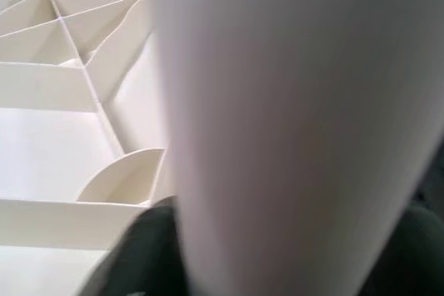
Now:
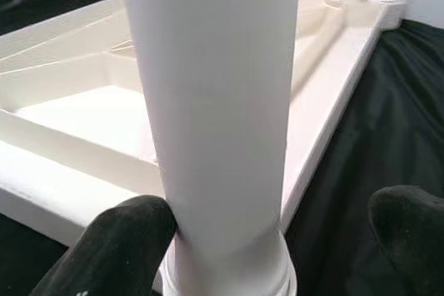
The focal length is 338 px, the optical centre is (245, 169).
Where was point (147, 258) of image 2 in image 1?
on the gripper
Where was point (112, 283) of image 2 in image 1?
on the gripper
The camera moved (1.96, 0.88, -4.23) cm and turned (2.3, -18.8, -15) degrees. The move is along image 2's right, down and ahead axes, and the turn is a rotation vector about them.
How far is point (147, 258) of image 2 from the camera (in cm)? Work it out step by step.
Match in image 1: it moves with the camera, so can't triangulate
Depth ≈ 7.4 cm
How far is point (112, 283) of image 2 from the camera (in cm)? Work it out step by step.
Match in image 1: it moves with the camera, so can't triangulate
Depth ≈ 6.2 cm
